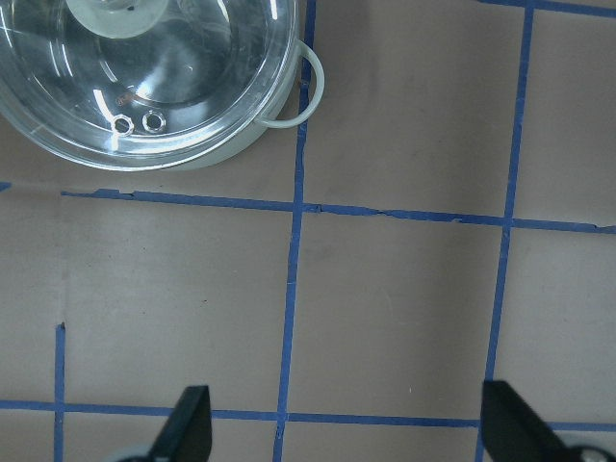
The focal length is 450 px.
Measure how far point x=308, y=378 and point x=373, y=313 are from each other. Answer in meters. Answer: 0.104 meters
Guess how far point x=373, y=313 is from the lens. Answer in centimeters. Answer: 50.1 centimeters
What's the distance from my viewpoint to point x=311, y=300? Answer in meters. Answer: 0.495 meters
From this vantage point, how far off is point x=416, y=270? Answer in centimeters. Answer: 50.0 centimeters
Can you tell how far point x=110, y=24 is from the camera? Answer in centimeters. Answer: 29.6 centimeters
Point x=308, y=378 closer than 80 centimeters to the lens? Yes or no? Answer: yes
